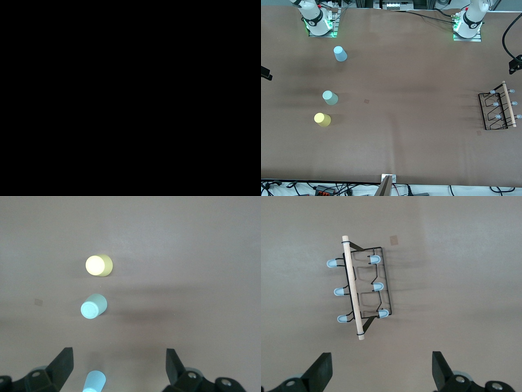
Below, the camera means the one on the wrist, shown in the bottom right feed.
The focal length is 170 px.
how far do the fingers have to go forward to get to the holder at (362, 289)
416 mm
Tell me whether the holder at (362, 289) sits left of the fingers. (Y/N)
Y
